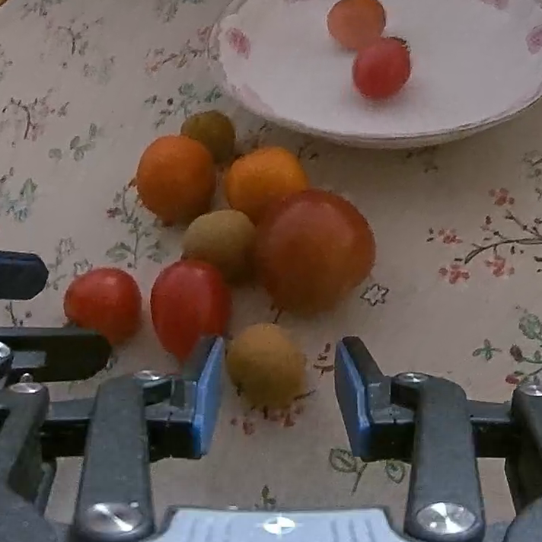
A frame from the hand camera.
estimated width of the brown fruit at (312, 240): 42mm
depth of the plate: 282mm
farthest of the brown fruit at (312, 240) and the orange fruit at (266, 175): the orange fruit
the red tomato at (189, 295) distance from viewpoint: 191mm
